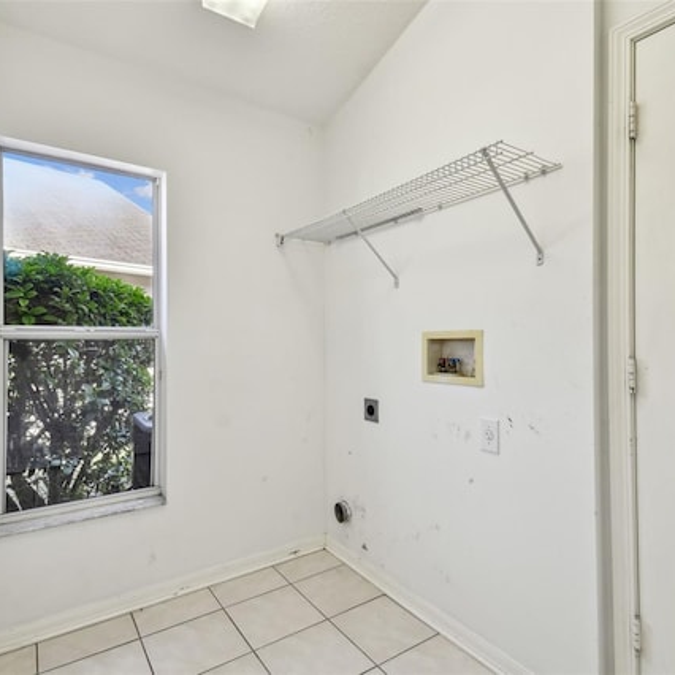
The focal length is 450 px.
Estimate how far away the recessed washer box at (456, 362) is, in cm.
196.6
